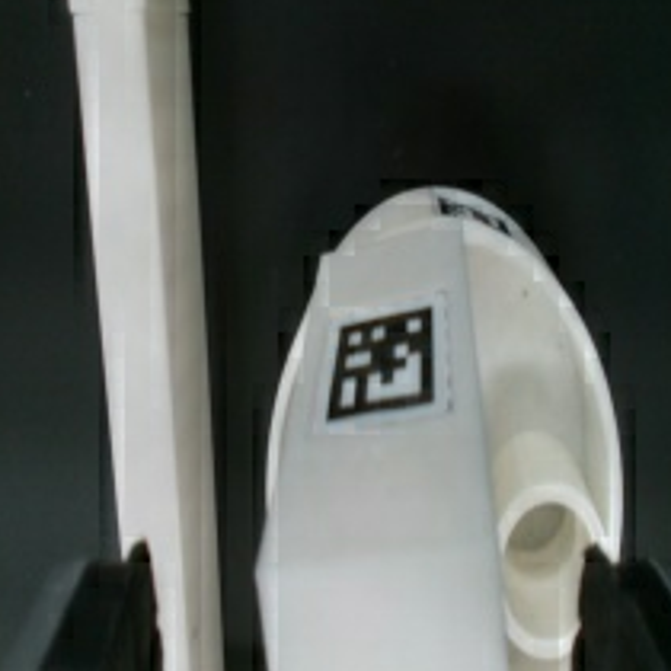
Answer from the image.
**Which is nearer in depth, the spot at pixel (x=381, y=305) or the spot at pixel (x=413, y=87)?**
the spot at pixel (x=381, y=305)

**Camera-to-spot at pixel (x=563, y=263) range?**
15.9cm

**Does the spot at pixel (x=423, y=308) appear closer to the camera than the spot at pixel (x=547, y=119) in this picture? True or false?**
true

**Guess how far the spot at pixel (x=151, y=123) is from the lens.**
13.7cm

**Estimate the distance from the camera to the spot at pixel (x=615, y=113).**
15.0cm

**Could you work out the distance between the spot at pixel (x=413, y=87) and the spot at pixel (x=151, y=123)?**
7.7cm

